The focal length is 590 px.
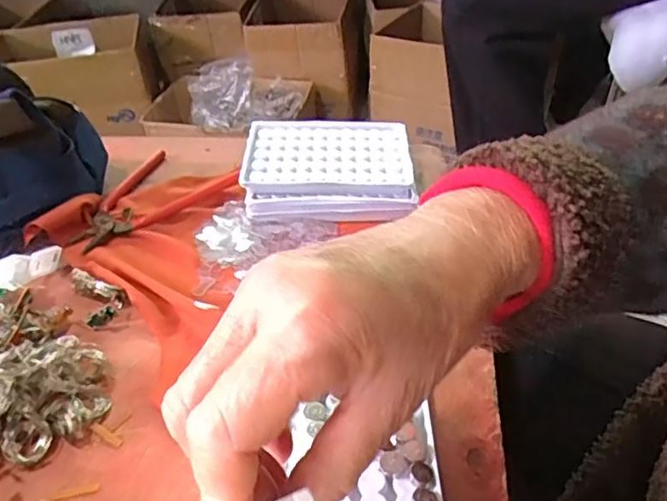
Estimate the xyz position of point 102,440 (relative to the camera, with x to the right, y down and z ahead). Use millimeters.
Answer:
(-121, 99, 310)

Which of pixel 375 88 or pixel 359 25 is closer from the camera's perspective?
pixel 375 88

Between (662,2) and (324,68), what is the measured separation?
862 millimetres

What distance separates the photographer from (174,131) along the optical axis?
150.1cm

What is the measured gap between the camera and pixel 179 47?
175.5 centimetres

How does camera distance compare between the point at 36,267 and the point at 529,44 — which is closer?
the point at 36,267

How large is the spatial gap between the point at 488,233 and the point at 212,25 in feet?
5.48

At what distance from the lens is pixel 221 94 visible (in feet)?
4.79

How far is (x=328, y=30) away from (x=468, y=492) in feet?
4.68

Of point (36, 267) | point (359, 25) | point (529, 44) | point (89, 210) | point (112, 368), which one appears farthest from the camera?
point (359, 25)

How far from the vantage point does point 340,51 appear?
5.130 feet

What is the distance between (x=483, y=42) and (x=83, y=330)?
3.207 feet

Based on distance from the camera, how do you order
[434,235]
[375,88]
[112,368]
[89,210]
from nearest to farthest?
[434,235]
[112,368]
[89,210]
[375,88]

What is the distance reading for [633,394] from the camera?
39.1 centimetres

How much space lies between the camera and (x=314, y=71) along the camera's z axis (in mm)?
1614

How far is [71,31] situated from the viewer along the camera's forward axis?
1.76m

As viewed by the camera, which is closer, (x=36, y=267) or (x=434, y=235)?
(x=434, y=235)

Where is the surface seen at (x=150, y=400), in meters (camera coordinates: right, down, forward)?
(-0.102, 0.084, 0.330)

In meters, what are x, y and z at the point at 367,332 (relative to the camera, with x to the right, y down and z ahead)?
(0.010, 0.024, 0.170)

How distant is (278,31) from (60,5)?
1.05 m

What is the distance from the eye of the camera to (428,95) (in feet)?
4.49

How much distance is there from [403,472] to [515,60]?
3.447ft

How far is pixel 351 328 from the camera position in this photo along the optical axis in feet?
0.55
